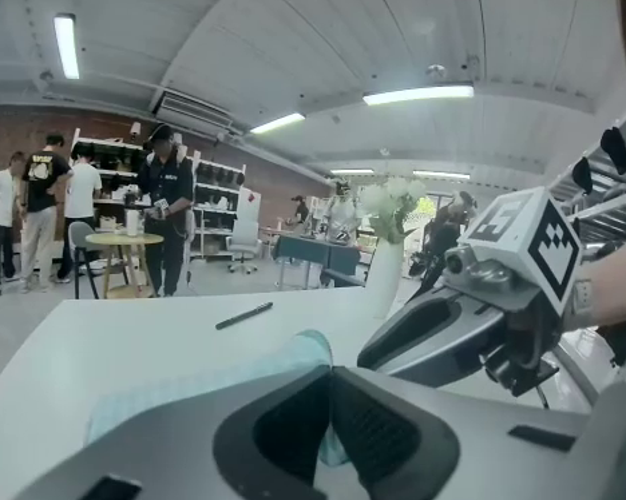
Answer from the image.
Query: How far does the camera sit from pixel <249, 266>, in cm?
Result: 372.7 centimeters
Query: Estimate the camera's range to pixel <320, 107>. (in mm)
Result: 2801 millimeters
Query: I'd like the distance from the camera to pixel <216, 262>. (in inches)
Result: 150.4 inches
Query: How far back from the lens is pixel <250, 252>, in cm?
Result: 353.8 centimeters
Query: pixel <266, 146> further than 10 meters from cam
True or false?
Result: false
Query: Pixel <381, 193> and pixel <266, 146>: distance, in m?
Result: 5.007 meters
